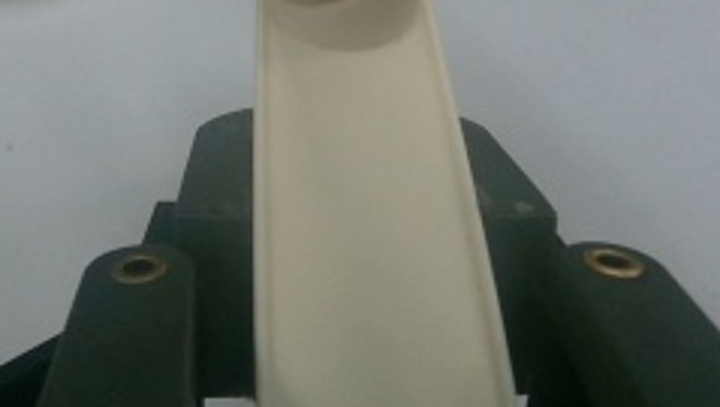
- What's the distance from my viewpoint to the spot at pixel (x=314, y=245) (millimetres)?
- The distance between the lens and the spot at pixel (x=314, y=245) is 77 millimetres.
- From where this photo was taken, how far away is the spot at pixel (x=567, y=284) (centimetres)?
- The camera sees the spot at pixel (x=567, y=284) at a depth of 7.4 centimetres.
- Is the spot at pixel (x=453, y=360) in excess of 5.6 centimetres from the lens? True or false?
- True.
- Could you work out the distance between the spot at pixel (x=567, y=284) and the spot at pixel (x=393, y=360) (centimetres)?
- The distance of the spot at pixel (x=567, y=284) from the spot at pixel (x=393, y=360) is about 2.1 centimetres.
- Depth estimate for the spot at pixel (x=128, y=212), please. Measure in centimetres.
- The distance from the camera to the spot at pixel (x=128, y=212) is 20.2 centimetres.
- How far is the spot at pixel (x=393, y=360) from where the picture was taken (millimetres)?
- The distance from the camera to the spot at pixel (x=393, y=360) is 70 millimetres.
